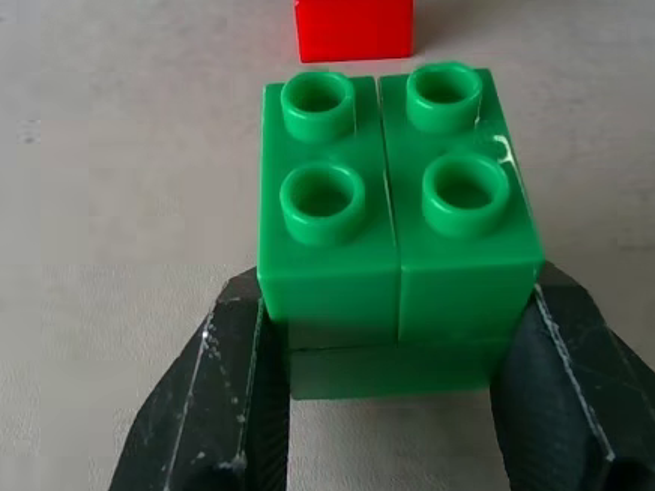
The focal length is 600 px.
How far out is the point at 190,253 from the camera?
131mm

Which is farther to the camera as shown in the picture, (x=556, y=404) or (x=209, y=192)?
(x=209, y=192)

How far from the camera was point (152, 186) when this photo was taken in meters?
0.145

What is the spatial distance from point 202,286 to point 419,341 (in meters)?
0.058

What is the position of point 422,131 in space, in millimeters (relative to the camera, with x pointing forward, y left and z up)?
(80, -13, 15)

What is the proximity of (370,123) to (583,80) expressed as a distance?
0.104 metres

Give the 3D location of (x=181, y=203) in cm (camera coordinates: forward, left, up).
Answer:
(14.1, 3.5, 1.0)

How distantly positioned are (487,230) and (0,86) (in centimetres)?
16.5

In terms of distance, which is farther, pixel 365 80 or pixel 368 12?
pixel 368 12

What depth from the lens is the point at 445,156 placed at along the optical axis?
0.073 m

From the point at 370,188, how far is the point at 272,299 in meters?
0.019

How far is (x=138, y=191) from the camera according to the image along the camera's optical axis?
5.67 inches

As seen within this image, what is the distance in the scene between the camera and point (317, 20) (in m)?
0.162

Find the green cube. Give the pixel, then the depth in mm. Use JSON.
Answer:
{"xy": [403, 219], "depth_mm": 74}

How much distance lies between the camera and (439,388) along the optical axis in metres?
0.093

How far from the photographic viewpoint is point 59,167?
152mm

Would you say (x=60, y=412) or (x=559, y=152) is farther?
(x=559, y=152)

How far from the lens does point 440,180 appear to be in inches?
2.88
